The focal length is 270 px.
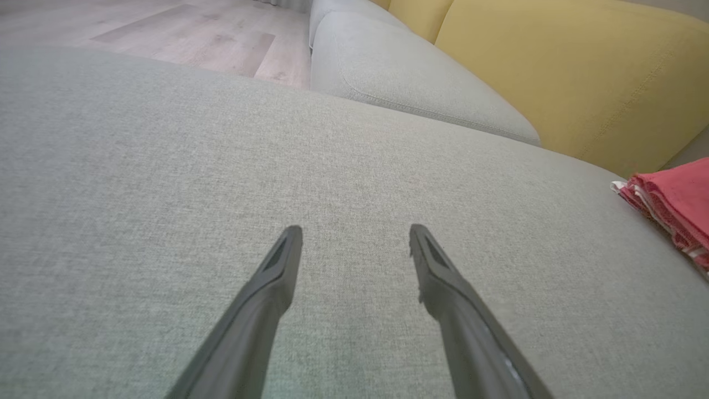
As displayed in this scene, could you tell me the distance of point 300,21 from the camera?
2590mm

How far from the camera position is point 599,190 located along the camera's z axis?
363mm

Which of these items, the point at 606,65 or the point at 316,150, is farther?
the point at 606,65

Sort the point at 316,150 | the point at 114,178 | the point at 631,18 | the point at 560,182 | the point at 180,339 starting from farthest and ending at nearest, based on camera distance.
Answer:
the point at 631,18, the point at 560,182, the point at 316,150, the point at 114,178, the point at 180,339

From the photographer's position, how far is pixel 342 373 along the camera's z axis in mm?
120

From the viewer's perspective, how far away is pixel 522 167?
331mm

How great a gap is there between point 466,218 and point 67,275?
0.799 ft

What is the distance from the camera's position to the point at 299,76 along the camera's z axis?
1.45 m

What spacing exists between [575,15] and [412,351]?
993mm

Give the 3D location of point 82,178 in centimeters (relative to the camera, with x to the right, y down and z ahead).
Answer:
(-15.7, -1.9, 15.0)

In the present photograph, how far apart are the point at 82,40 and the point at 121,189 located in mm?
1617

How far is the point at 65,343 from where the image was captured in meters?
0.10

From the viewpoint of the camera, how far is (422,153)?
27.9 centimetres

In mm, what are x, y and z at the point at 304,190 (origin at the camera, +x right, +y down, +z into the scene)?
(-34, -14, 190)

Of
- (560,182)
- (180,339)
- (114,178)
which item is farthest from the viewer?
(560,182)

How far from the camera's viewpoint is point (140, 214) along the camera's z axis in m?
0.14

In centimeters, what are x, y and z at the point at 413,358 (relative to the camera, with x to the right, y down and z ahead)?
(3.0, 7.3, 13.3)

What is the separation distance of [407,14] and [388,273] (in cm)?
221.0

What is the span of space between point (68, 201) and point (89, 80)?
17.0 cm

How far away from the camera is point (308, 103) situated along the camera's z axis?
308mm

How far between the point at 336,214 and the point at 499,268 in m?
0.12

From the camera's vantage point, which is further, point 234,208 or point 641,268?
point 641,268
